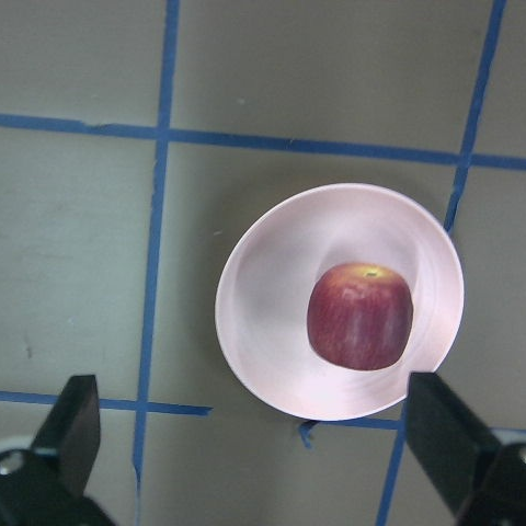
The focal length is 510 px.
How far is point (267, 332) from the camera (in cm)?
44.3
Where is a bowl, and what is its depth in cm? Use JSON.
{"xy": [330, 225], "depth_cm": 41.9}
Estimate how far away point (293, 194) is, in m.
0.418
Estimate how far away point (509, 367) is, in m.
0.462
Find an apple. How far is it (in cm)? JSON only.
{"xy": [359, 309], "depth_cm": 36.1}
